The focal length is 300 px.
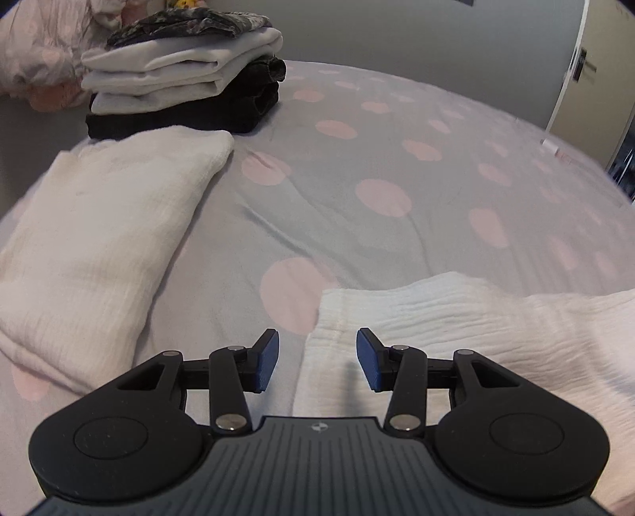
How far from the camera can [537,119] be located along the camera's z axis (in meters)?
1.43

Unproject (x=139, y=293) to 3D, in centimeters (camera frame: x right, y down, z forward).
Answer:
(-13.7, 2.2, 19.6)

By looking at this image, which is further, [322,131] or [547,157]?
[547,157]

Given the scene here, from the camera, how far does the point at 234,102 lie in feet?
1.24

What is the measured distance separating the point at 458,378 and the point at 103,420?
103 millimetres

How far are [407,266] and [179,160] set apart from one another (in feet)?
0.89

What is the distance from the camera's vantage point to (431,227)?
0.33 m

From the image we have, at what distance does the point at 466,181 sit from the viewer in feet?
1.36

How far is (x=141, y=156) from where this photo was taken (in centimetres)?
29.9

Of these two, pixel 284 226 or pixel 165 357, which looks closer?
pixel 165 357

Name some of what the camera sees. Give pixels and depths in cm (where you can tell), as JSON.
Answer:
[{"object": "folded cream cloth", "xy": [99, 222], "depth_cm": 21.8}, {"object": "door", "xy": [587, 79]}, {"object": "white crinkled cloth", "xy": [456, 317], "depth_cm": 17.9}]

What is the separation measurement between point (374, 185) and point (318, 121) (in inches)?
8.14

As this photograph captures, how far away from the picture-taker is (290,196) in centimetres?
32.9

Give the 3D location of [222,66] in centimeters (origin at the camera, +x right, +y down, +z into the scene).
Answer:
(-12.1, -25.1, 29.7)

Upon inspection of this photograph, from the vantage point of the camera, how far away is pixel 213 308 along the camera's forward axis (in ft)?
0.75

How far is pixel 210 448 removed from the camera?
0.173 ft

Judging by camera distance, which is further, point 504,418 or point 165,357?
point 165,357

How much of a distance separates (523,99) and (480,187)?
5.743 feet
